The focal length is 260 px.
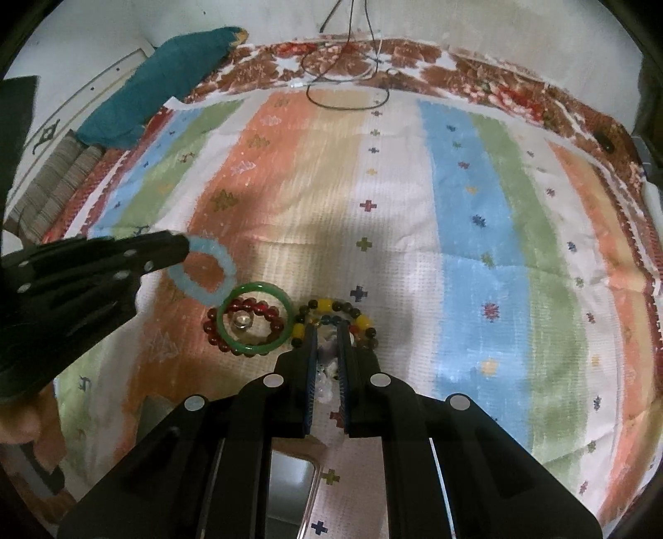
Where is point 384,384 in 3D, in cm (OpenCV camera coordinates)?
(1.7, 3.7, 7.6)

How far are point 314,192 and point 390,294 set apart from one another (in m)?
0.160

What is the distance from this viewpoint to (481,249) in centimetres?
25.2

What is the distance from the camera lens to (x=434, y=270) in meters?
0.243

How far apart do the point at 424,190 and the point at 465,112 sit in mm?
315

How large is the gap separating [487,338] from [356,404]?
0.199 metres

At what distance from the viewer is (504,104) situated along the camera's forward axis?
43.9 cm

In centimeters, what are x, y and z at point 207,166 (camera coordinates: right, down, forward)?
(-19.7, -16.9, 35.1)

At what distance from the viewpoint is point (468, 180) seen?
0.308m

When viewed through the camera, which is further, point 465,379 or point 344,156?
point 344,156

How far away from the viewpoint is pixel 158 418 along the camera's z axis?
5.63 inches

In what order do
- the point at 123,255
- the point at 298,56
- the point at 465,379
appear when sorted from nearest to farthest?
the point at 123,255, the point at 465,379, the point at 298,56

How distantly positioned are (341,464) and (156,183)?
0.482 meters

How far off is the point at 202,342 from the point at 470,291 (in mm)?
273

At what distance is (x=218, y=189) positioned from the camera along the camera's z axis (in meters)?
0.321

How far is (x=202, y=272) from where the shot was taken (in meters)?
0.258

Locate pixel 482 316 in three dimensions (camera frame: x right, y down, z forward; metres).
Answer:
(0.150, 0.045, 0.218)

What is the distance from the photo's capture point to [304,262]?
10.29 inches

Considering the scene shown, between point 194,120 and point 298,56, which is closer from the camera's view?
point 194,120

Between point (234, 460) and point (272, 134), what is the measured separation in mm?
437

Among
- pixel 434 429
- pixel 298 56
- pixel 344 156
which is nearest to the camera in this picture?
pixel 434 429

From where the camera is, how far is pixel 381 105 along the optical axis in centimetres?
40.8

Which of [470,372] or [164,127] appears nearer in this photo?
[470,372]
